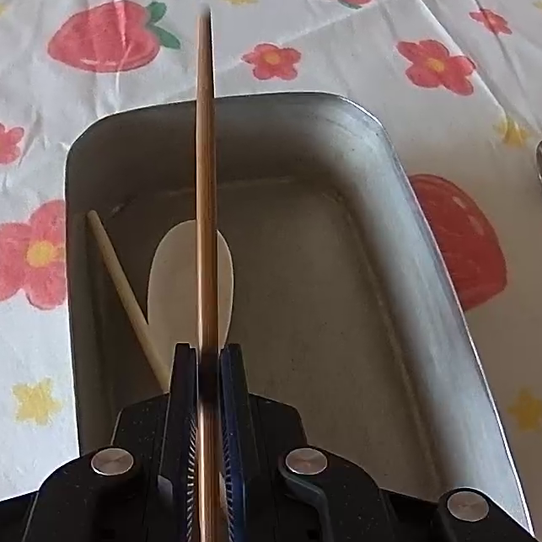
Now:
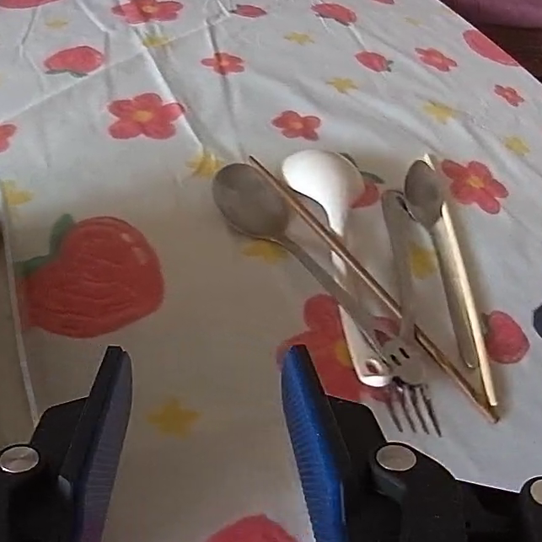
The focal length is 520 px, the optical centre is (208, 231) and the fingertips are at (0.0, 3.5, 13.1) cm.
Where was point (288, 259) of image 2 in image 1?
out of view
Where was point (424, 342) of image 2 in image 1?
out of view
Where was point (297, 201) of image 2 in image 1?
out of view
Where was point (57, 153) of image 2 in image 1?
[359, 93]
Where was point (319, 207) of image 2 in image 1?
out of view
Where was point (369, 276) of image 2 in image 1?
out of view
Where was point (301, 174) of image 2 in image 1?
out of view
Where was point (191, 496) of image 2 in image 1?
out of view
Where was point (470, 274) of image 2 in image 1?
out of view
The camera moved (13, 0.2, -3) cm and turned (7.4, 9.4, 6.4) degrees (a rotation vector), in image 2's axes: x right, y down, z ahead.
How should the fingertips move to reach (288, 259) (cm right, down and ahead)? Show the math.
Match in image 1: out of view, so can't triangulate
Depth ≈ 28.4 cm
Right of the camera = (x − centre x) × depth / focal length = (288 − 208) × 28.4 / 520 = 4.4 cm
Down from the camera = (y − centre y) × depth / focal length = (259 − 231) × 28.4 / 520 = 1.5 cm
From the fingertips = (right, down, depth) − fingertips = (4.4, 1.5, 28.4) − (0.0, 3.5, 13.1) = (4.4, -2.0, 15.3) cm
If I closed now, would that point be between the fingertips? no
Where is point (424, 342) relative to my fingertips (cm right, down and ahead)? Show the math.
Match in image 1: out of view, so can't triangulate
Depth ≈ 24.7 cm
Right of the camera ≈ 11.1 cm
Down from the camera ≈ 5.7 cm
From the fingertips = (right, down, depth) − fingertips = (11.1, 5.7, 24.7) − (0.0, 3.5, 13.1) = (11.1, 2.2, 11.6) cm
If I closed now, would that point be between the fingertips? no
